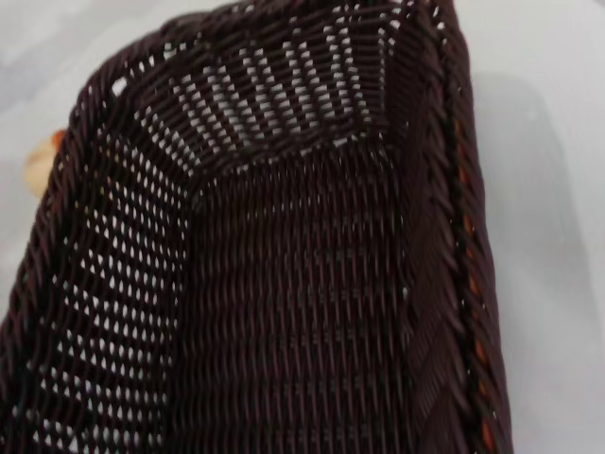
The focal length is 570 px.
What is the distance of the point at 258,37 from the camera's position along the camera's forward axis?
1.026 feet

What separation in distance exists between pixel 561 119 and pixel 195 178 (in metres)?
0.232

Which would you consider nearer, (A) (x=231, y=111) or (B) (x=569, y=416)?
(B) (x=569, y=416)

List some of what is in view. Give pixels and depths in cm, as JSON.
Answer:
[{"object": "pastry", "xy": [41, 164], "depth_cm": 36.5}, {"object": "empty basket", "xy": [302, 285], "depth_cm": 33.0}]

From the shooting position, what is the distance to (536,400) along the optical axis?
0.270 meters

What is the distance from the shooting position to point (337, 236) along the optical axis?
33.9 cm

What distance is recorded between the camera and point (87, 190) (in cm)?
31.0

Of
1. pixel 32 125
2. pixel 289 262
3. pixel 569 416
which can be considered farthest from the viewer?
pixel 32 125

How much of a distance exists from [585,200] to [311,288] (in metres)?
0.156

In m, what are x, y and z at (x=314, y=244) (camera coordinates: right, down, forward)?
(0.003, 0.010, 0.342)

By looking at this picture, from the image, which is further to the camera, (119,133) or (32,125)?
(32,125)

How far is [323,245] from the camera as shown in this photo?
13.35 inches

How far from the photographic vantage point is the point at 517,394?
0.898ft

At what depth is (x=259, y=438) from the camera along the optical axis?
294mm

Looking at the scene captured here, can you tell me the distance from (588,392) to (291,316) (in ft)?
0.498

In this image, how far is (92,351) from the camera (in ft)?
0.972

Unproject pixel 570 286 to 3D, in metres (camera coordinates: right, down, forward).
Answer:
(0.132, 0.029, 0.291)

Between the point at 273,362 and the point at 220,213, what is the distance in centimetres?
11.2
